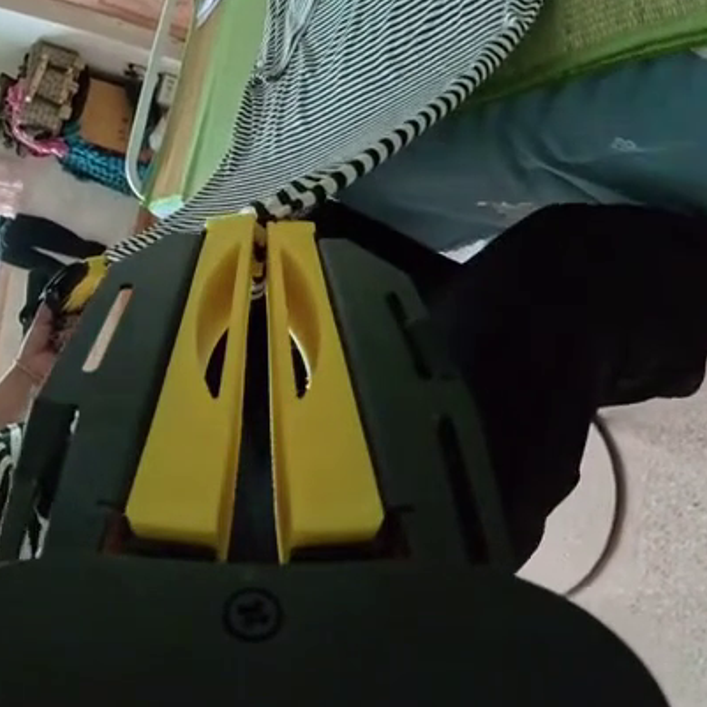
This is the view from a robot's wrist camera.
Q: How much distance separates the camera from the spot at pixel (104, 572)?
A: around 5.1 centimeters
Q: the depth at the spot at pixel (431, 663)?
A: around 5.2 centimeters
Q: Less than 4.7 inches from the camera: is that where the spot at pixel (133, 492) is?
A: yes
